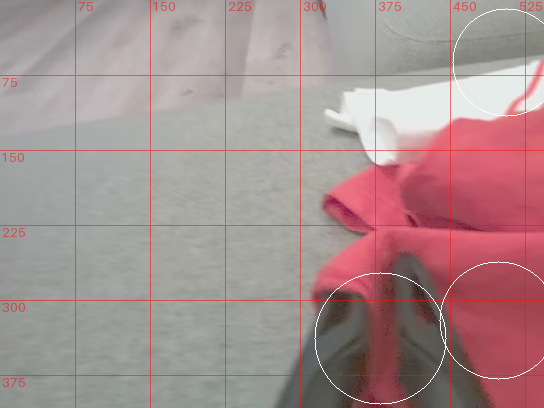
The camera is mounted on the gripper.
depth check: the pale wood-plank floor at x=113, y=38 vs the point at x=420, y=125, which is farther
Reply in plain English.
Looks like the pale wood-plank floor at x=113, y=38.
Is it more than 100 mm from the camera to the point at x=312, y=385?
no
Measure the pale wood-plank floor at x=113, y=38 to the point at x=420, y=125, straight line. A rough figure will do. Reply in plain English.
Just about 1828 mm.
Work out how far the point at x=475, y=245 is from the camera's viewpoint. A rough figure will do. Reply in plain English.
The depth is 102 mm.
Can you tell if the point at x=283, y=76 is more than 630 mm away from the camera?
yes
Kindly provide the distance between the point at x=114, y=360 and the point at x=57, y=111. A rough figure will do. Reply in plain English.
approx 1319 mm
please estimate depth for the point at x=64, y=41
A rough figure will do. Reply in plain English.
Looks like 1866 mm.
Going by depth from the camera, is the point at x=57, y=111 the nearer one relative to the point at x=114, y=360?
no
